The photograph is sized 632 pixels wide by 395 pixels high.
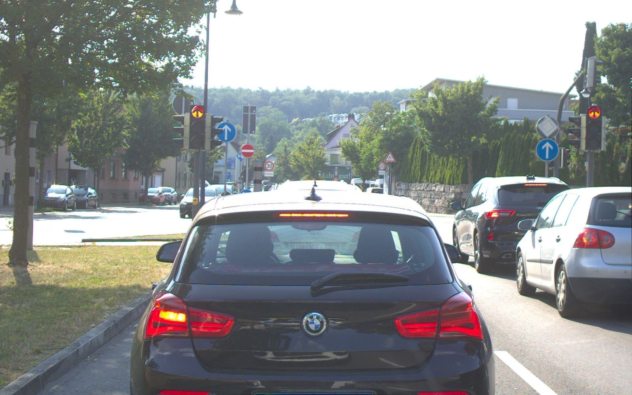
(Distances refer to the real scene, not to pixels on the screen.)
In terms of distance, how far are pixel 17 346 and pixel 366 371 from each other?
17.2 feet

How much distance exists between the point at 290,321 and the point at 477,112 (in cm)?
5728

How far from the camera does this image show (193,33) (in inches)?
665

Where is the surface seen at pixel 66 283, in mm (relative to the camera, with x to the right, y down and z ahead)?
(-3310, 1201, 15124)

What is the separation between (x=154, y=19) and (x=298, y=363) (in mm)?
12467

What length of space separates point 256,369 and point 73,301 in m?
8.42

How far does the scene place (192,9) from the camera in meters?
16.6

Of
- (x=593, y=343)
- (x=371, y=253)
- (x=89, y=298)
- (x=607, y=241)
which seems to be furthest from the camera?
(x=89, y=298)

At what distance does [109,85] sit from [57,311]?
828 centimetres

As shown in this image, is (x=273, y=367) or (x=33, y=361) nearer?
(x=273, y=367)

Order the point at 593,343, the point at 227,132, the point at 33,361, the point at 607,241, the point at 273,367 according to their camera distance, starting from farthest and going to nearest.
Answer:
the point at 227,132 → the point at 607,241 → the point at 593,343 → the point at 33,361 → the point at 273,367

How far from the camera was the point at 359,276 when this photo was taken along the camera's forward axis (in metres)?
5.43

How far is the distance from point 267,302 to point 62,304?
26.3ft

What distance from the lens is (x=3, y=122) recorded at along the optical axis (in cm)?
6583

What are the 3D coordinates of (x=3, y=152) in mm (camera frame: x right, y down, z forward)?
(-18132, -2373, 65945)

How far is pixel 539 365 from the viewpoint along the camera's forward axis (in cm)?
948

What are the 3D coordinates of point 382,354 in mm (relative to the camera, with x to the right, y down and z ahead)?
(299, 693, 4888)

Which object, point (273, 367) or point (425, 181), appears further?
point (425, 181)

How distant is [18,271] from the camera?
16766mm

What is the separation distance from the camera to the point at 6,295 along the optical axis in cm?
1382

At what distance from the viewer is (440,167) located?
74.3 m

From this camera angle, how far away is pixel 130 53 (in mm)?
15981

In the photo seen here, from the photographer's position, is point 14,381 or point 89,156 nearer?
point 14,381
